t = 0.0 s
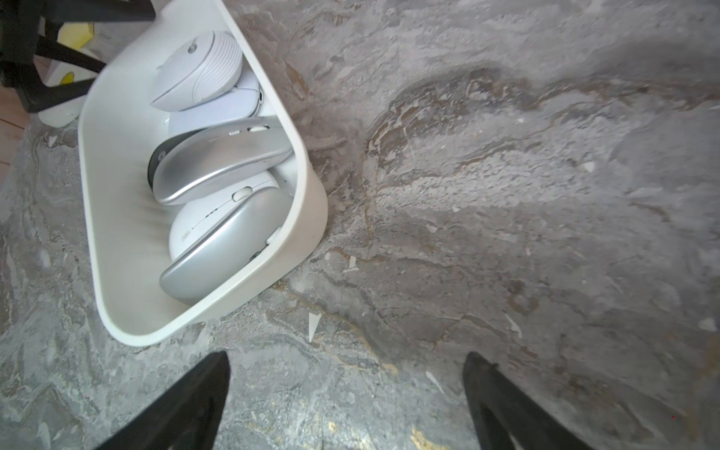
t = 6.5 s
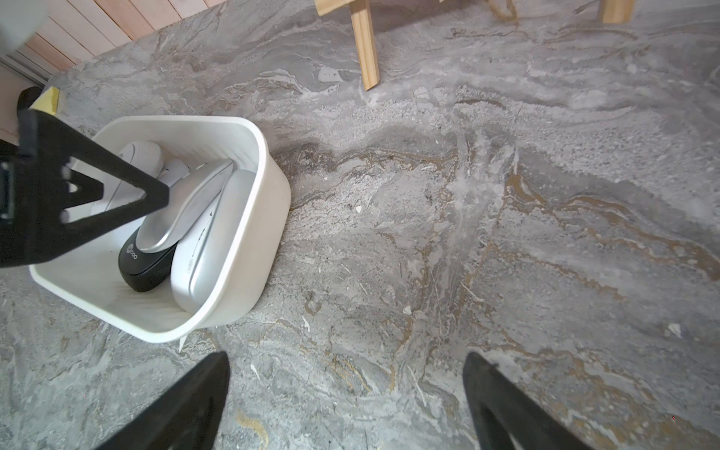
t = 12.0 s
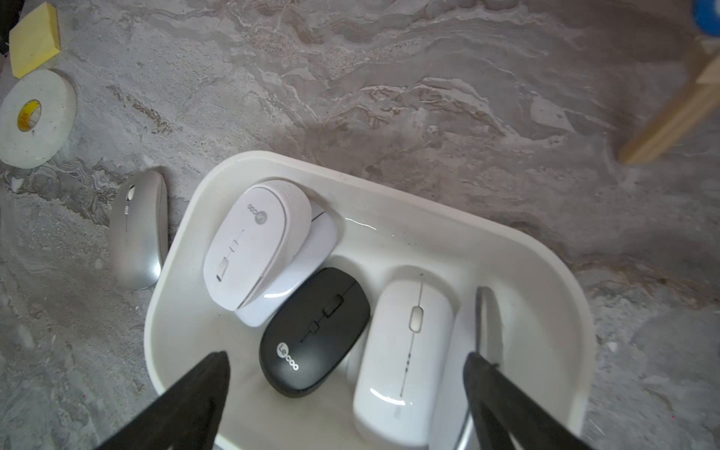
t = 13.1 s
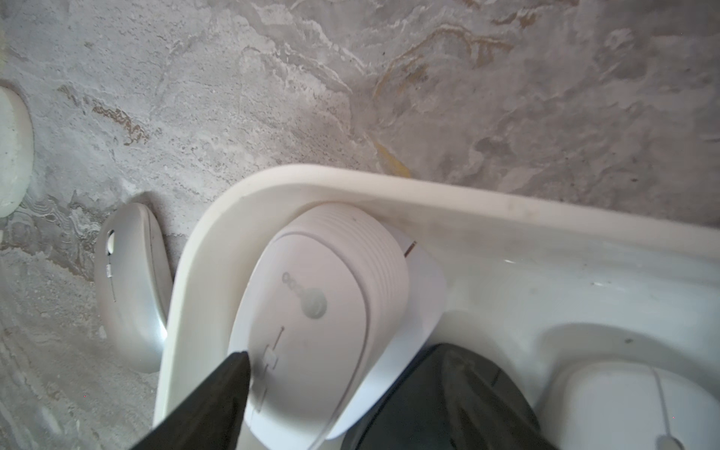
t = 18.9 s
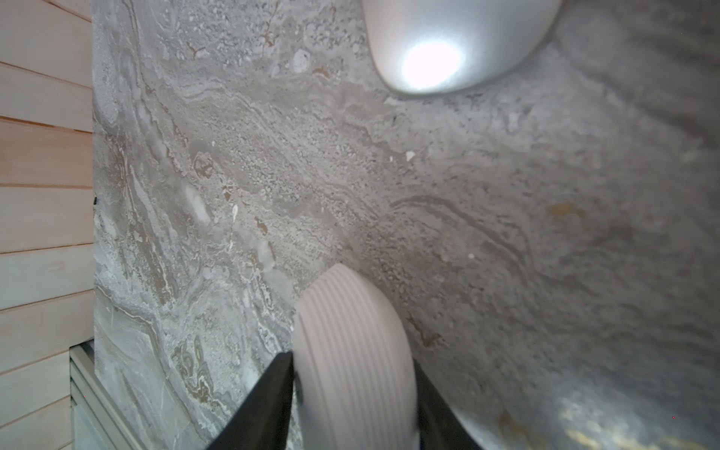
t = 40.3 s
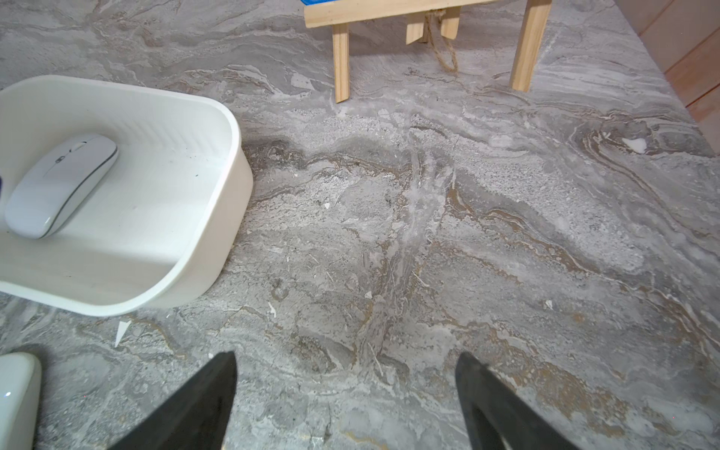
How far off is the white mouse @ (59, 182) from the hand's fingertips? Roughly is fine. 316 millimeters
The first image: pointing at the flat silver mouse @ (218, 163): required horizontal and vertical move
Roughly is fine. Left: 85 millimeters and up: 45 millimeters
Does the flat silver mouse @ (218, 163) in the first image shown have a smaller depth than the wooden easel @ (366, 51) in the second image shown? Yes
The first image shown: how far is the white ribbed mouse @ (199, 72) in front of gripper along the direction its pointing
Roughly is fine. 161 millimeters
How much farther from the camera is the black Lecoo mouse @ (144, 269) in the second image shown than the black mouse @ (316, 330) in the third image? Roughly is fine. 54 millimeters
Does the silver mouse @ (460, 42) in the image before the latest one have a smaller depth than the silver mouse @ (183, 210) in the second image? Yes
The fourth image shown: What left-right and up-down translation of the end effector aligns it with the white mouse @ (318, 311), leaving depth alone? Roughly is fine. Left: 10 millimeters and up: 24 millimeters
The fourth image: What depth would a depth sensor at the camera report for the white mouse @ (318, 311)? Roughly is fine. 85 millimeters
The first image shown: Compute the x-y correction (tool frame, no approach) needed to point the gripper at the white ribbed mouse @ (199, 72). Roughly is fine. Left: 116 millimeters and up: 98 millimeters
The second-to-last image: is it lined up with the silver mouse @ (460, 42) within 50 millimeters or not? No
